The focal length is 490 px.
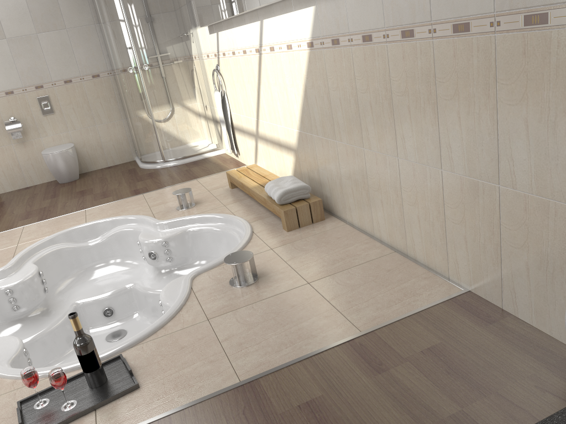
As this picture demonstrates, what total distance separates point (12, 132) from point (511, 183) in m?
5.21

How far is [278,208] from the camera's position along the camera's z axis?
2.99m

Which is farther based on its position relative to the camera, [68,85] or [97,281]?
[68,85]

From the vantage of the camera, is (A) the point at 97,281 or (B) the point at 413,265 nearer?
(B) the point at 413,265

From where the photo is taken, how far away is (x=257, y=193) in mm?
3354

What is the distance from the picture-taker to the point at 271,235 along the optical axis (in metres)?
2.97

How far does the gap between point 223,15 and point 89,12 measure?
2404 mm

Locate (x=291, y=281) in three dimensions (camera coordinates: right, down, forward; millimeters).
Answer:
(42, 337, 2382)

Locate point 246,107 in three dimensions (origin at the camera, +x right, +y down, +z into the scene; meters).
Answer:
(-0.32, -0.90, 4.20)

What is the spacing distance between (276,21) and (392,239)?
5.17ft

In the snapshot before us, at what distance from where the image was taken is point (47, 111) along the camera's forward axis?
5.46m

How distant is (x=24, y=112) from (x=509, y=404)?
5.54 m

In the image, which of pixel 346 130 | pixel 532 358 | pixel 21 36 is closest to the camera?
pixel 532 358

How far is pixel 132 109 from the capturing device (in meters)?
5.20

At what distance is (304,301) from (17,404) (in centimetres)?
118

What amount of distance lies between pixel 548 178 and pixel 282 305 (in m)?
1.19

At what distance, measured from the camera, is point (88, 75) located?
5530mm

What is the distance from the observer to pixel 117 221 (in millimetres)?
3811

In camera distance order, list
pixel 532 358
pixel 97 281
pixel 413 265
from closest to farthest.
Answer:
1. pixel 532 358
2. pixel 413 265
3. pixel 97 281

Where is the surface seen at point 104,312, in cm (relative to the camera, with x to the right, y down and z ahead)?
(-129, 73, 356)

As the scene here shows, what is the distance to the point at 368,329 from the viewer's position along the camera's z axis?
190 centimetres

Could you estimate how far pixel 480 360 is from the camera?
1635 mm
